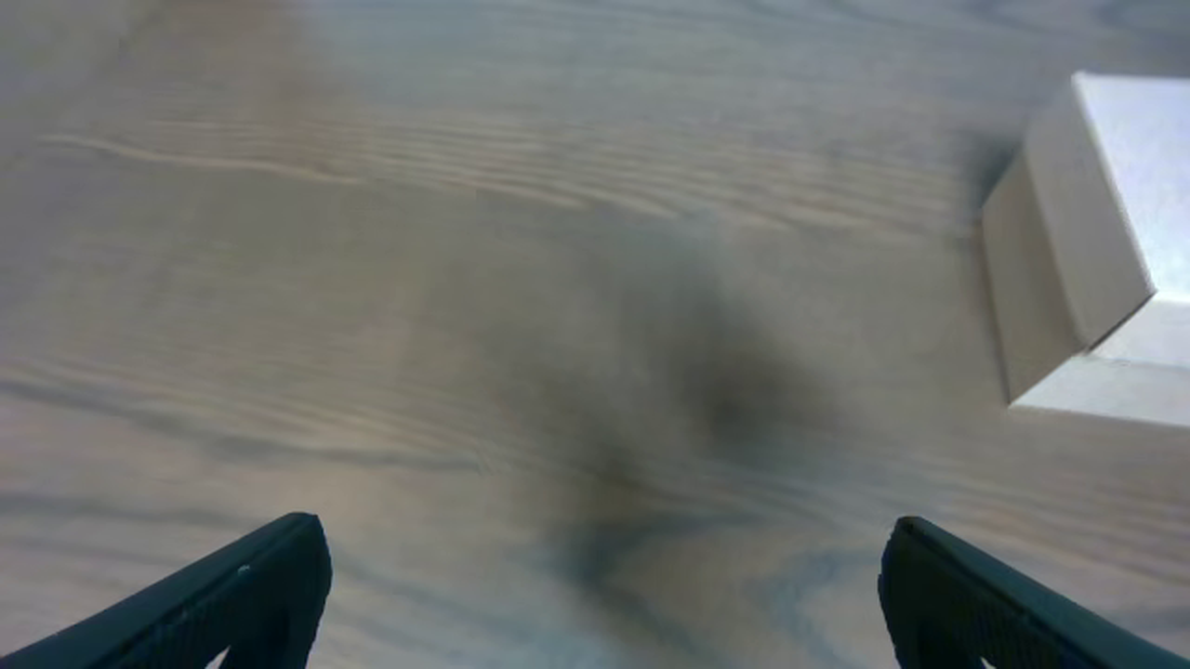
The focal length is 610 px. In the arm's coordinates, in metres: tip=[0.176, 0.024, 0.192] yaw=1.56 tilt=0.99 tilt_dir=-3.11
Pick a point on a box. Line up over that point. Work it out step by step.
Box: pixel (1088, 203)
Going straight down, the gripper lands at: (622, 640)
Gap right in the picture ≈ 0.206 m
Gap up in the picture ≈ 0.164 m
Picture right, in the arm's axes = (cos(yaw), sin(yaw)) = (cos(1.56), sin(1.56)) = (0.011, 1.000)
Picture up, in the arm's axes = (-sin(yaw), cos(yaw)) = (-1.000, 0.011)
Move = gap right · picture right + gap up · picture up = 0.206 · (0.011, 1.000) + 0.164 · (-1.000, 0.011) = (-0.162, 0.208) m
Target = tip + move = (0.176, 0.024) + (-0.162, 0.208) = (0.014, 0.232) m
Distance to move = √((-0.162)² + 0.208²) = 0.264 m
Lined up already (within 0.02 m)? 0.264 ≥ 0.02, so no
